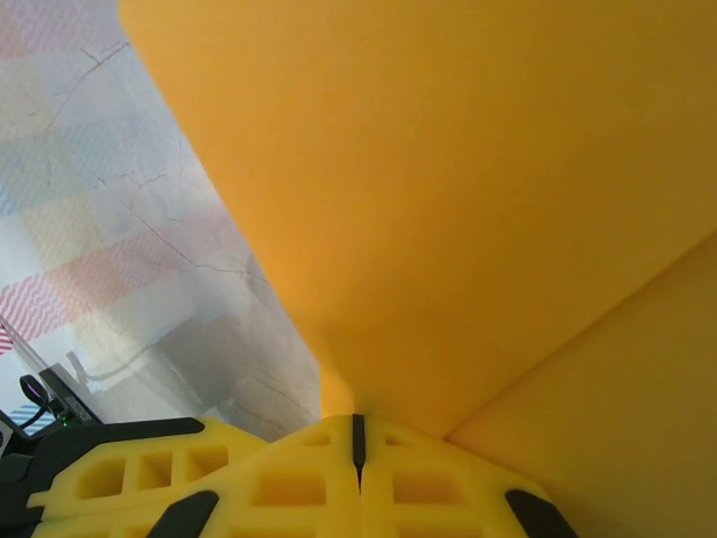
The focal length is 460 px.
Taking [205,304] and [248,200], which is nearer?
[248,200]

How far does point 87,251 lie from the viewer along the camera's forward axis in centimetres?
17.6

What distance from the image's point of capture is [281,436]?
128 millimetres

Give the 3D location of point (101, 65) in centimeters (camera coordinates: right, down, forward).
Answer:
(-5.8, -4.6, 10.2)

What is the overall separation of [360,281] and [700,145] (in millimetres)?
47

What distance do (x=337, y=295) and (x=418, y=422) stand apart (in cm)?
2.6

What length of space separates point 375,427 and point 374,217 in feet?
0.13

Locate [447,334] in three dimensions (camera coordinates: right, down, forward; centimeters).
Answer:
(1.3, 0.9, 6.6)

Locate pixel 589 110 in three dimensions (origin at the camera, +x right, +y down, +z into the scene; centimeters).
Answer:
(2.1, -1.4, 4.2)

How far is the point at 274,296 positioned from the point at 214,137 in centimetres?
3.4

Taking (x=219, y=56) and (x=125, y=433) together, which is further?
(x=125, y=433)

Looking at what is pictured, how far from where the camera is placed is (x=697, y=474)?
0.168 ft

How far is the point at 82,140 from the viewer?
0.13m

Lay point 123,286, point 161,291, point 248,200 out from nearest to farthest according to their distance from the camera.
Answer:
point 248,200 < point 161,291 < point 123,286

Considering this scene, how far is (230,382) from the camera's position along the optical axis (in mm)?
136

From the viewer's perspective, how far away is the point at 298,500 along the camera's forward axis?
0.237ft

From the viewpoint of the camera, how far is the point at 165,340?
0.522 feet

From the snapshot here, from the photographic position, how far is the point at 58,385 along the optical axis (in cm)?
43.0

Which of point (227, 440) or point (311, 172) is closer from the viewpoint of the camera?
point (311, 172)

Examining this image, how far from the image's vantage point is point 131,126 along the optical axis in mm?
105

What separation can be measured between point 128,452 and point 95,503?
0.01 metres

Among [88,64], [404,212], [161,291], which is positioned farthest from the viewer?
[161,291]

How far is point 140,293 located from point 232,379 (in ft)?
0.16
